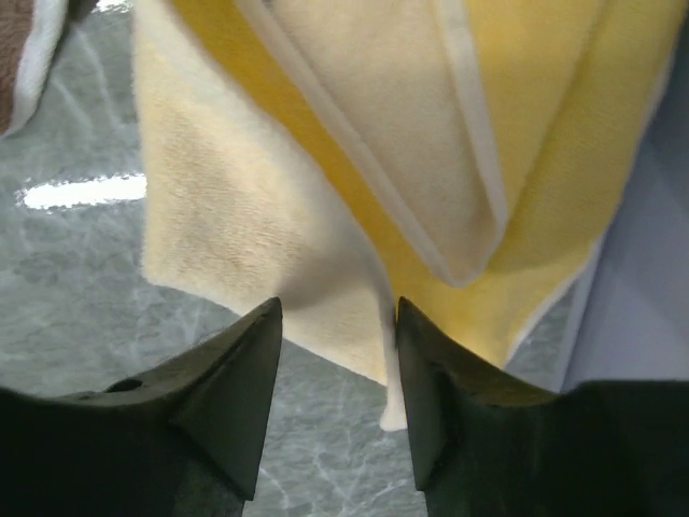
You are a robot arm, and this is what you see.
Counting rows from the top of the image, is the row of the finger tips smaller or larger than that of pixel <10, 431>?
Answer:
Smaller
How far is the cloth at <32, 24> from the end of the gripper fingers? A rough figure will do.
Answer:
12 centimeters
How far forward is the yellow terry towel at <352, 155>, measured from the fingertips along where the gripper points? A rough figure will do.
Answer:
3 centimeters
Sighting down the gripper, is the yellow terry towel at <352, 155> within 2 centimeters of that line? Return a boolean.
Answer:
False
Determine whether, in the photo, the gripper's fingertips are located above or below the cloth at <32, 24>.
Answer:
Below
